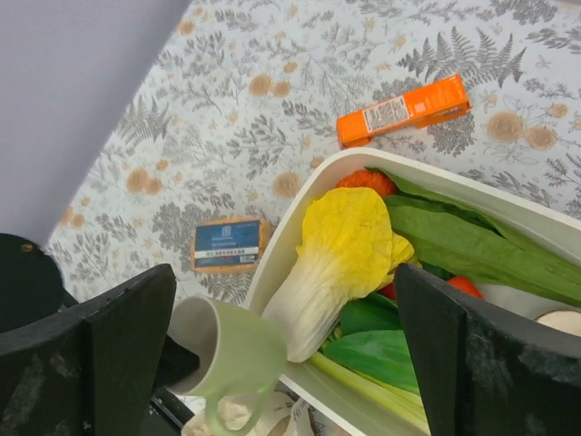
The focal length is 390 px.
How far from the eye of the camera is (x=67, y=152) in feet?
2.349

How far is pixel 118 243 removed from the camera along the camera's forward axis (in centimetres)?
65.4

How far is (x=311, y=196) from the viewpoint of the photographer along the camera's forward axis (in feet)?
1.543

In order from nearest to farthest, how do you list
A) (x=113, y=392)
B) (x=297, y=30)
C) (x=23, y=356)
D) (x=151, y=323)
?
(x=23, y=356)
(x=113, y=392)
(x=151, y=323)
(x=297, y=30)

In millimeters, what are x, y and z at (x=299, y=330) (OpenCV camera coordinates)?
(9, 118, 412)

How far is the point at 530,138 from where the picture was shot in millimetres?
466

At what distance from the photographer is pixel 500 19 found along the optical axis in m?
0.517

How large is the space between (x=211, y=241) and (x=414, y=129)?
31.2cm

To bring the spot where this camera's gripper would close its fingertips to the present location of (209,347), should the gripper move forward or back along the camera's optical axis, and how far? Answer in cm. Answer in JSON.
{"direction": "forward", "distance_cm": 20.6}

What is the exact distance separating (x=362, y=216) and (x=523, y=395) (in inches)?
13.73

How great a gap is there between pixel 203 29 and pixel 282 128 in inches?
11.01

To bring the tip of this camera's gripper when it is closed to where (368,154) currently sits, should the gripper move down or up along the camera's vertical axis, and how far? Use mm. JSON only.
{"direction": "up", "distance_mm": 92}

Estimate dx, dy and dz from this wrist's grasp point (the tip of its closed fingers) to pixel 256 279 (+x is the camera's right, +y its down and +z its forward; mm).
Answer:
(-37, 51, 308)

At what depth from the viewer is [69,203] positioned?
28.98 inches

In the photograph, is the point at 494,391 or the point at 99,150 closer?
the point at 494,391

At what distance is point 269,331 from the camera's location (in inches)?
14.40

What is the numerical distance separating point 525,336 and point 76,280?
72.7cm

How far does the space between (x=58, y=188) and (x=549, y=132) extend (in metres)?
0.791

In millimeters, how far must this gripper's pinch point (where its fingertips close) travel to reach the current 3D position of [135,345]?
59

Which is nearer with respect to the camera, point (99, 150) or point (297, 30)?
point (297, 30)

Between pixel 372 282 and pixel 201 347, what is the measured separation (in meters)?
0.185

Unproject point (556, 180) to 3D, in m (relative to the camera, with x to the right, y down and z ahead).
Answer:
(0.302, -0.043, 0.444)

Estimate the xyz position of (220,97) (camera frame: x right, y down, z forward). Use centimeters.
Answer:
(-11.8, -20.1, 65.6)

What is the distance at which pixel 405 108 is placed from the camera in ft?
1.636

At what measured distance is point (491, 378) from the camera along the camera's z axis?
8.0cm

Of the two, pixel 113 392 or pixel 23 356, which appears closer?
pixel 23 356

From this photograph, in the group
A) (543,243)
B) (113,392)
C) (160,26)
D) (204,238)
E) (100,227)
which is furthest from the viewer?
(160,26)
